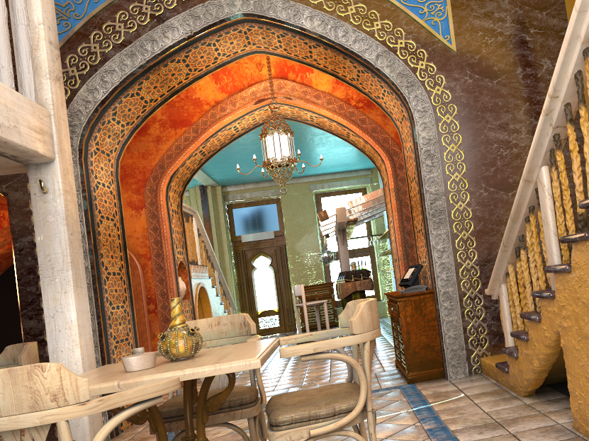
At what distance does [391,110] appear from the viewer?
7.76 m

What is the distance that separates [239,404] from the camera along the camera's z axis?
392 centimetres

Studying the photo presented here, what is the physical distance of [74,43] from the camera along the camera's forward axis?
7.24m

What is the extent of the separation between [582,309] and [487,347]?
10.5ft

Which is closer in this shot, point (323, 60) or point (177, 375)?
point (177, 375)

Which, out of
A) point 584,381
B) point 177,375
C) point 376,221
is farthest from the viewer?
point 376,221

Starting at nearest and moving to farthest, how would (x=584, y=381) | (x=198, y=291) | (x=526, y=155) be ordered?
(x=584, y=381) → (x=526, y=155) → (x=198, y=291)

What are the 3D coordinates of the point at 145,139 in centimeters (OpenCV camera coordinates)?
(-230, -127, 1039)

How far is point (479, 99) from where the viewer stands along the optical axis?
6908 mm

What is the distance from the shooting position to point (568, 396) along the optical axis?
4858 millimetres

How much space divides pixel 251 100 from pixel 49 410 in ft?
27.4

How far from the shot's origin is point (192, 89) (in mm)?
10278

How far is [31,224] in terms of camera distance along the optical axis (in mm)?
7074

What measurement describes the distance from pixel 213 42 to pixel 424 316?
4047mm

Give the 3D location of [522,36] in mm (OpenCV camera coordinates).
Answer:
(2655, -2220, 6952)

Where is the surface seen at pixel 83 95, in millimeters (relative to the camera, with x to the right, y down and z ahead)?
(-2177, -1307, 7086)

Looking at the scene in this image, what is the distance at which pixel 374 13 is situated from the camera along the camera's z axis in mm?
7085

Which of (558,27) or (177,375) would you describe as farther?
(558,27)

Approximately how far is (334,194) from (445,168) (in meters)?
11.2

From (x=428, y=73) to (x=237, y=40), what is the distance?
2.36 m

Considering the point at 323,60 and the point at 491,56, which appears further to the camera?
the point at 323,60

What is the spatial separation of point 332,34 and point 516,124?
2364 mm

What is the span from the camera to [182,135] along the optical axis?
10.4 m
